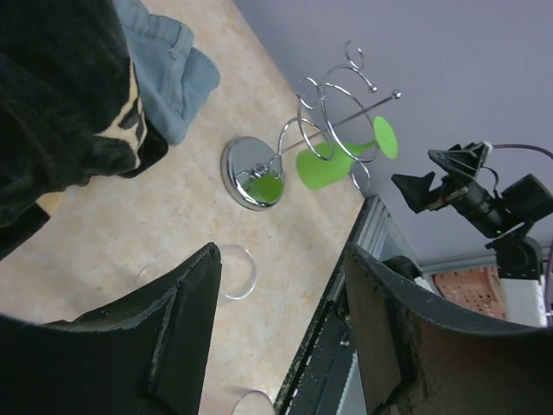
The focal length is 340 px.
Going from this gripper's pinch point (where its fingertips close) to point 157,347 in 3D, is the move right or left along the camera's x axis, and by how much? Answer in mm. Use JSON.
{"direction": "left", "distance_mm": 29}

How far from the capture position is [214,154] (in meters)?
0.61

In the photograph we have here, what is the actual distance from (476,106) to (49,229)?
0.82m

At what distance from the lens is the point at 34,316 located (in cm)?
36.8

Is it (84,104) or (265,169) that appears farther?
(265,169)

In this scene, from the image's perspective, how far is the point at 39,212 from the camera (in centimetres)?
38.2

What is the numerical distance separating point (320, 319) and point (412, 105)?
0.53 m

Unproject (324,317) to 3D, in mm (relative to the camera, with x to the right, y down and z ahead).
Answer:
(90, 228, 700)

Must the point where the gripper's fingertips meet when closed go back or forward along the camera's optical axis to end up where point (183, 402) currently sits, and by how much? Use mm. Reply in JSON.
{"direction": "back", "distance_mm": 54}

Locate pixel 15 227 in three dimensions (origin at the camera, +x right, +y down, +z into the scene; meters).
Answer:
(-0.289, 0.022, 0.363)

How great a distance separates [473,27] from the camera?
64.8 centimetres

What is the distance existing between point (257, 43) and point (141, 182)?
472mm

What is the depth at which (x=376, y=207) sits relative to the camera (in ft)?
3.19

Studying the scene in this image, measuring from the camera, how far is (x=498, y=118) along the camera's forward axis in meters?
0.72

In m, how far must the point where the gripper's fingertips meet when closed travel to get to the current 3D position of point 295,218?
0.57

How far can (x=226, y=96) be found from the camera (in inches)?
26.23

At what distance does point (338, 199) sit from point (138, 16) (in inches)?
22.21

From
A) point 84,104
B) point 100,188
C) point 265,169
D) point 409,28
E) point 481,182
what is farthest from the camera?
point 481,182

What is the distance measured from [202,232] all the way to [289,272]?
205mm

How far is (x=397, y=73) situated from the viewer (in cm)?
76.2

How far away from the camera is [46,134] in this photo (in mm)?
264

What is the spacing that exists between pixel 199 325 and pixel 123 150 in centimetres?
33.0

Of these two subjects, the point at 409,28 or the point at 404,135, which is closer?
the point at 409,28

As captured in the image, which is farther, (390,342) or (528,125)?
(528,125)

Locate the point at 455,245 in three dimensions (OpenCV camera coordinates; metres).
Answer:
(0.512, 0.109, 0.982)

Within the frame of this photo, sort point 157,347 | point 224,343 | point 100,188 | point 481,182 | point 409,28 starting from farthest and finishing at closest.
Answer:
point 481,182 → point 409,28 → point 224,343 → point 100,188 → point 157,347

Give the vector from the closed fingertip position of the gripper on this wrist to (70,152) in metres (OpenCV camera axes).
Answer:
(-0.196, -0.070, 0.160)
